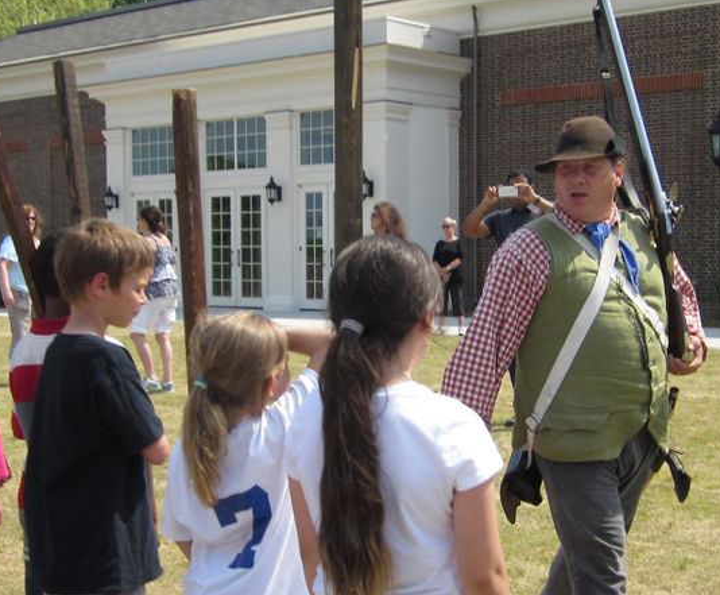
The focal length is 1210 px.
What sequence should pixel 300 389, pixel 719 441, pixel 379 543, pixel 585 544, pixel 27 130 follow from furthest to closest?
pixel 27 130 > pixel 719 441 > pixel 585 544 > pixel 300 389 > pixel 379 543

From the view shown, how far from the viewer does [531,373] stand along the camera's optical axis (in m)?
3.95

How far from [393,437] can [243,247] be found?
940 inches

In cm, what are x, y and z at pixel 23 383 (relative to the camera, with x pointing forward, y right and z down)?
(365, -102, 26)

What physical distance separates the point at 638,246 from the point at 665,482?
13.8ft

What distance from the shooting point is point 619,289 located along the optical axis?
13.0 ft

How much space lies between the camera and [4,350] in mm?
16541

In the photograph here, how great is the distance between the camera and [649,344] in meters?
3.98

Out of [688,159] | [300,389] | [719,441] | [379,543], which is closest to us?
[379,543]

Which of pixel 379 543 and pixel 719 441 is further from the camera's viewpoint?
pixel 719 441

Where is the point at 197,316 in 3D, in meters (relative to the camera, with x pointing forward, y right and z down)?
(4.54, -0.61, 0.07)

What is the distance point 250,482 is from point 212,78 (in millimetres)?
23289

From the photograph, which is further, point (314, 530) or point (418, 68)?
point (418, 68)

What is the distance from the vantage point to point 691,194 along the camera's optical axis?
68.1 feet

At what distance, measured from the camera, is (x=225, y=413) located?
112 inches

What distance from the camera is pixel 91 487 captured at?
318 cm

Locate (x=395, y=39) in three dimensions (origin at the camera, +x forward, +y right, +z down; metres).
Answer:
(22.34, 0.65, -4.69)

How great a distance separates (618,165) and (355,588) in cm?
209

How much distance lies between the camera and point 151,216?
450 inches

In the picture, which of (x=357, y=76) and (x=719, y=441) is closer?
(x=357, y=76)

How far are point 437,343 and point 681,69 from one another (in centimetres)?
767

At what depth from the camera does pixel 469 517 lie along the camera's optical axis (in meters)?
2.38

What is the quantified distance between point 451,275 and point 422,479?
1537 centimetres
